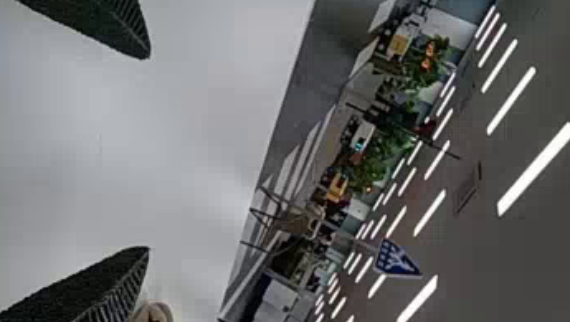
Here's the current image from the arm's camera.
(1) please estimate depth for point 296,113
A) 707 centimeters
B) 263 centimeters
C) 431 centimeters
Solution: C
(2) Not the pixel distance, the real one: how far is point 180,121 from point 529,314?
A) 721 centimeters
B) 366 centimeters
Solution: B
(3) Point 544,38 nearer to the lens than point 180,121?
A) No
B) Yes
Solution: A
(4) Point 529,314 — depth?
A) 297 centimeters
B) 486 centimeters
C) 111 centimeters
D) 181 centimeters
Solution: A
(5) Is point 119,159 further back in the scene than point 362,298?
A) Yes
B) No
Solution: B
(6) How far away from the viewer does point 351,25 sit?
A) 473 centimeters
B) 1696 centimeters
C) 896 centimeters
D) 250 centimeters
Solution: A
